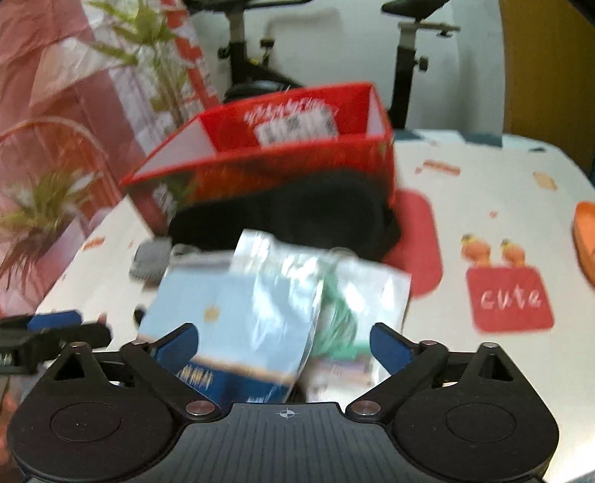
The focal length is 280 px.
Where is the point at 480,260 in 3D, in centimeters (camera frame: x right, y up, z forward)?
(19.2, -1.7, 25.0)

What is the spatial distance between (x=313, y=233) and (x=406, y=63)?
32.33 inches

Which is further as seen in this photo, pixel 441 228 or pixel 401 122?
pixel 401 122

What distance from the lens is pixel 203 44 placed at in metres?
0.99

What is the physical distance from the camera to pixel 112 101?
499 mm

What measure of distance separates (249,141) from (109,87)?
15.98 inches

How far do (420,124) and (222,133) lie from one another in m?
1.01

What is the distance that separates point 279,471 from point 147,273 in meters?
0.33

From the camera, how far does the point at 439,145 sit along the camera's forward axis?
0.45m

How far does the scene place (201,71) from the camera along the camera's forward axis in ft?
2.53

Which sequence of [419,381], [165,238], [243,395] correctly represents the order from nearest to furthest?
[419,381] → [243,395] → [165,238]

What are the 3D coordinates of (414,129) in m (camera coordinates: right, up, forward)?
(0.537, 0.517, 1.137)

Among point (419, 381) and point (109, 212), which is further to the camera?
point (109, 212)

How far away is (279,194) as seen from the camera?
0.802ft

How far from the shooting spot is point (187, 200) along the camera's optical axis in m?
0.29

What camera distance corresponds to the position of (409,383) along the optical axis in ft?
0.21

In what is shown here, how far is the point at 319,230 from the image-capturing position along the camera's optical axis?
0.24 m

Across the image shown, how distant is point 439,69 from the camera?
91.2 centimetres

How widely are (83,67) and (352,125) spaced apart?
593mm

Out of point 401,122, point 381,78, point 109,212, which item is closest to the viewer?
point 109,212

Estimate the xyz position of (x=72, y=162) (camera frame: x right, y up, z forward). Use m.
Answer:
(-0.462, 0.175, 0.429)

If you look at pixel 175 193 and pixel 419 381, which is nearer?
pixel 419 381

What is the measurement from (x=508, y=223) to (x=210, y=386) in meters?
0.36
